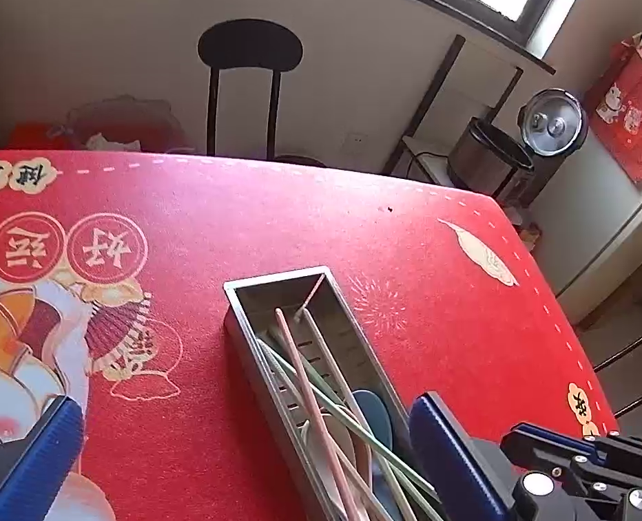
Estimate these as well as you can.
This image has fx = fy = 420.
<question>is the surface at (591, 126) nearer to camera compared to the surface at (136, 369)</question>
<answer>No</answer>
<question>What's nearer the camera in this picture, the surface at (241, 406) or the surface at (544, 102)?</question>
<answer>The surface at (241, 406) is nearer.</answer>
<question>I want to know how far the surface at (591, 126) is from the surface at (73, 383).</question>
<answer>I'd say 199.3 centimeters.</answer>
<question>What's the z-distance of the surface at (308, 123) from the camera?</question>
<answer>Looks like 134.2 centimeters.</answer>
